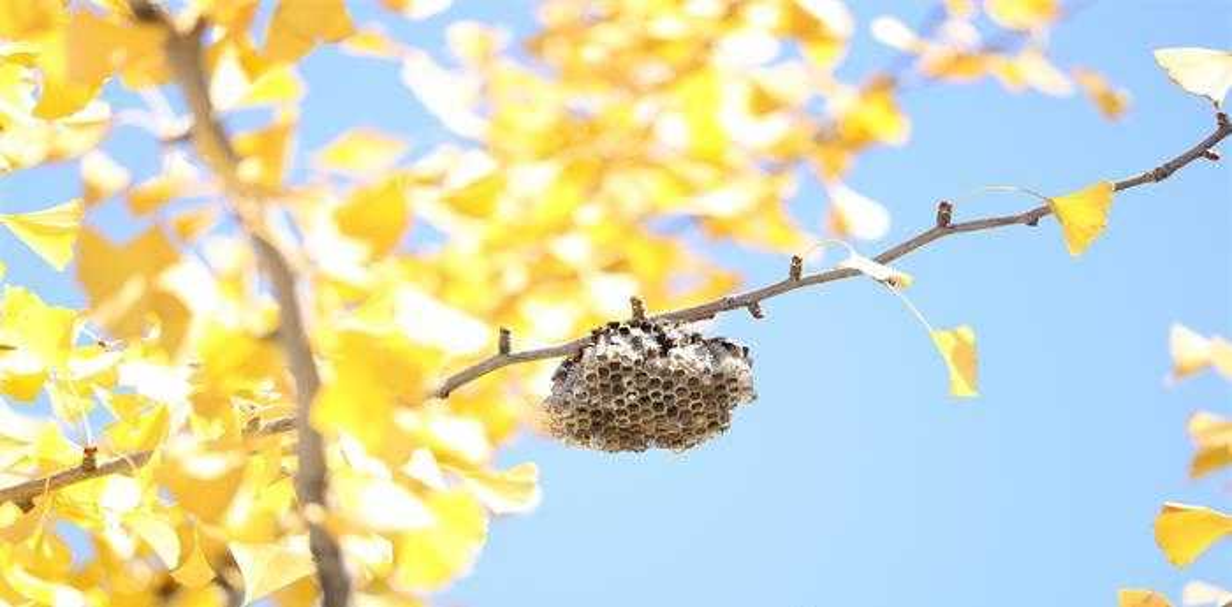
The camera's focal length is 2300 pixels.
Prompt: distance from camera to the yellow ginkgo leaf near column 440, row 542?
Response: around 112.2 centimeters

